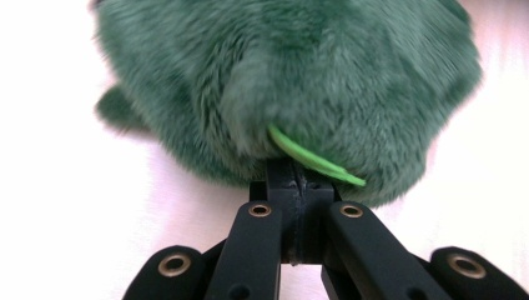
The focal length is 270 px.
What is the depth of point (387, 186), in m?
0.09
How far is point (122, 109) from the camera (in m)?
0.13
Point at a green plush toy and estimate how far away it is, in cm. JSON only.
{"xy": [327, 83], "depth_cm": 9.9}
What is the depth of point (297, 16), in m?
0.08
